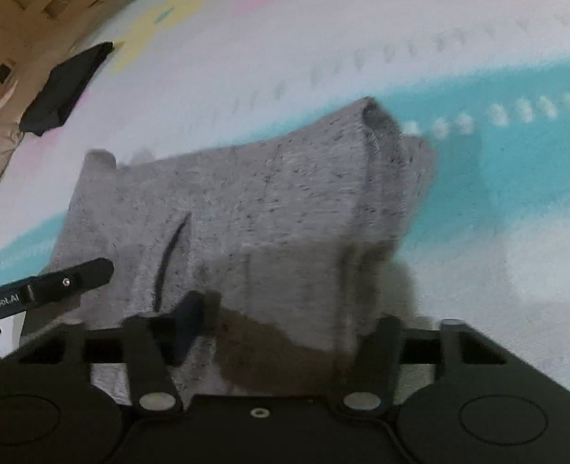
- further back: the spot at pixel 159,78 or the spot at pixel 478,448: The spot at pixel 159,78.
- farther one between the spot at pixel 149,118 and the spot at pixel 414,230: The spot at pixel 149,118.
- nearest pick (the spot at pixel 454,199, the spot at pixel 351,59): The spot at pixel 454,199.
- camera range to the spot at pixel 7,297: 17 centimetres.
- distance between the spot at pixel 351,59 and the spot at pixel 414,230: 15 centimetres.
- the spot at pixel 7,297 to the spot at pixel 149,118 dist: 24 centimetres.
